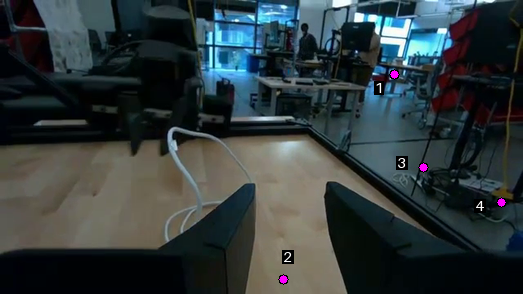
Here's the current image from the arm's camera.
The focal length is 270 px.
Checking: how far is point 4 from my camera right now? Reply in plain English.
I'd estimate 1.86 m.

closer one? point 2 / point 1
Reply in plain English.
I'd say point 2.

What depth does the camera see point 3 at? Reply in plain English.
It's about 2.65 m away.

